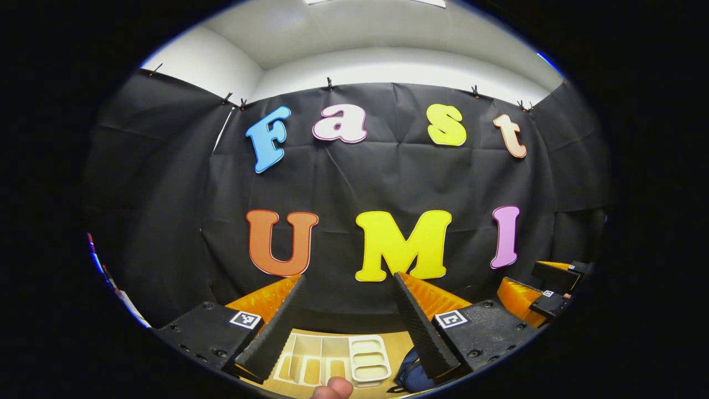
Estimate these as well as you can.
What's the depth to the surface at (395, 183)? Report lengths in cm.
around 57.0 centimeters
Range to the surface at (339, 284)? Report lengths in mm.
around 553 millimeters
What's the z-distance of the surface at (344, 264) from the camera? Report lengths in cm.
around 56.1 centimeters
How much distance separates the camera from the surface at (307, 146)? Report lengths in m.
around 0.622 meters
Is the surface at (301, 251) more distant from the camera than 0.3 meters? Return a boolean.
true
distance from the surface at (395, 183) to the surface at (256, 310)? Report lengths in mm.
around 554 millimeters
